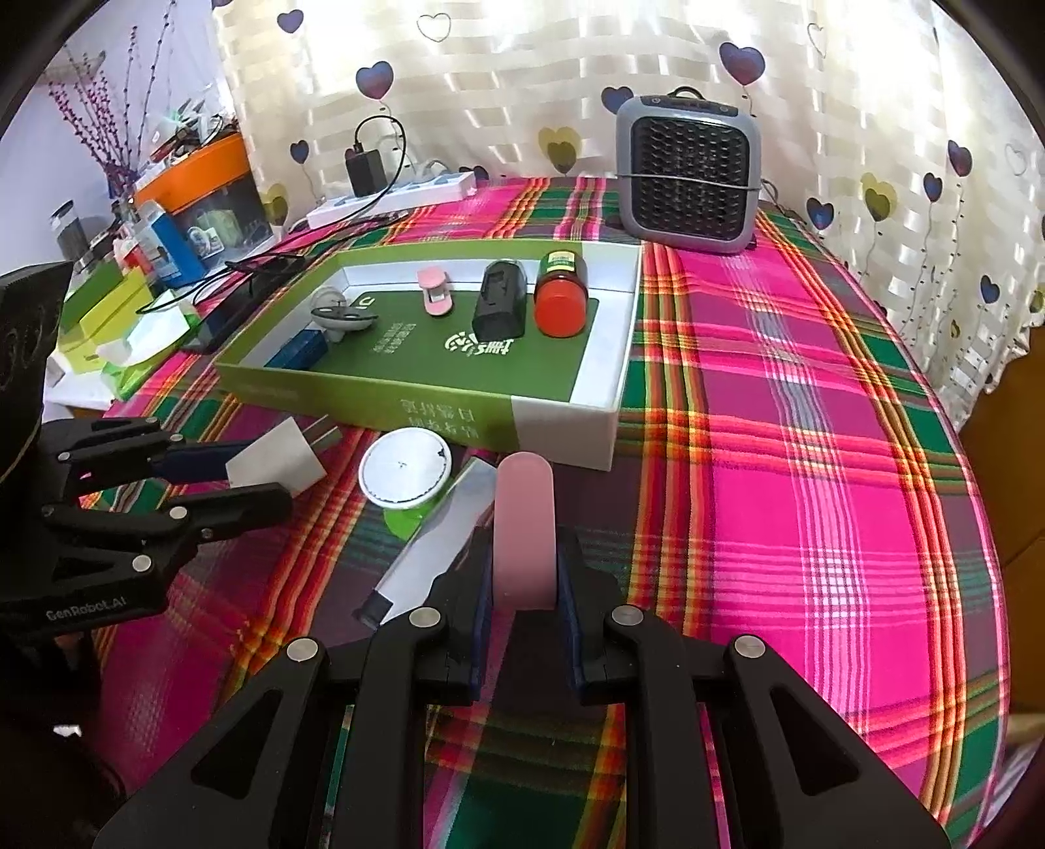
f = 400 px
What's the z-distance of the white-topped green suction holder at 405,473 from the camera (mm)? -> approximately 133 mm
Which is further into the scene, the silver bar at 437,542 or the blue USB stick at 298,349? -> the blue USB stick
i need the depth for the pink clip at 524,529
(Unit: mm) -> approximately 111 mm
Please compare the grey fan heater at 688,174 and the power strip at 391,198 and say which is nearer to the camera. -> the grey fan heater
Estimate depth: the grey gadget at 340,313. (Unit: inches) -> approximately 9.3 in
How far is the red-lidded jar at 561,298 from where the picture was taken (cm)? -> approximately 19.7 cm
